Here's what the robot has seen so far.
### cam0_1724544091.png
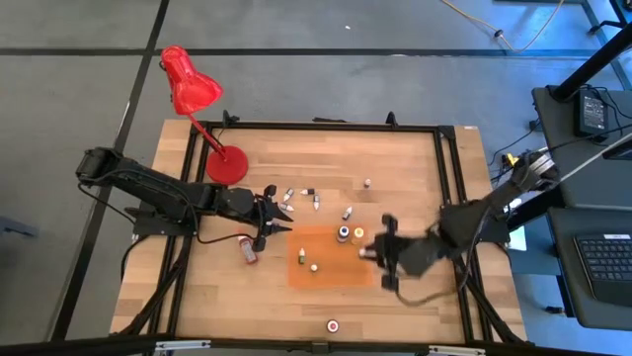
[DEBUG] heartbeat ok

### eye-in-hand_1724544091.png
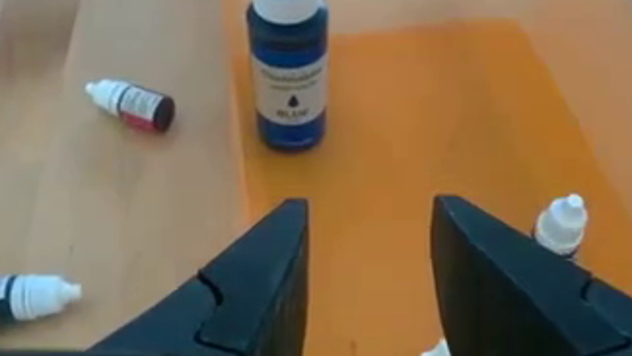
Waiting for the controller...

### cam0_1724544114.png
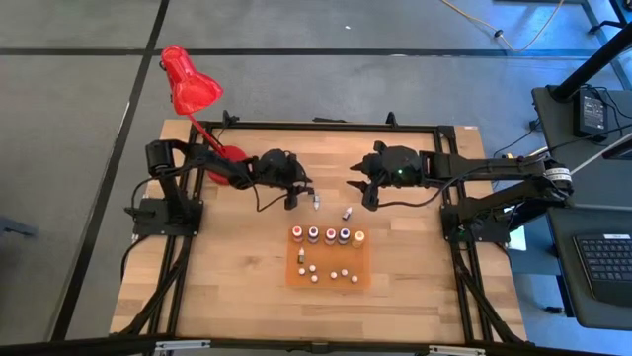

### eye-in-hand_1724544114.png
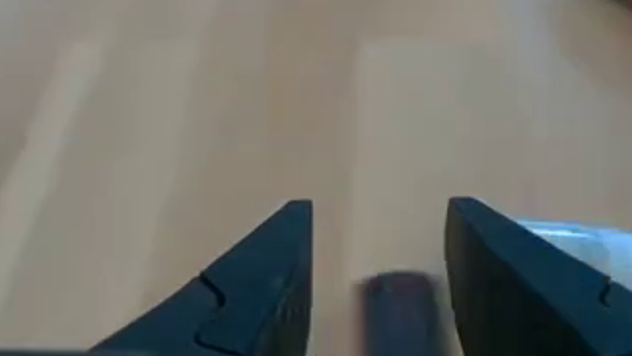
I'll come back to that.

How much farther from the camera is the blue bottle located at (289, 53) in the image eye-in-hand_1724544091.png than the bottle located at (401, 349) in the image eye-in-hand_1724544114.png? 0.140 meters.
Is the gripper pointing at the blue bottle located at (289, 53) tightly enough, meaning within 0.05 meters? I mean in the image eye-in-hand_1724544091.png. Yes.
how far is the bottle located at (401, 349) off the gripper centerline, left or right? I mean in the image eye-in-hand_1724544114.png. Right 0.009 meters.
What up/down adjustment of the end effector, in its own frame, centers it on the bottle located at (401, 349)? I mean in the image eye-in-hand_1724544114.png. Down 0.029 meters.
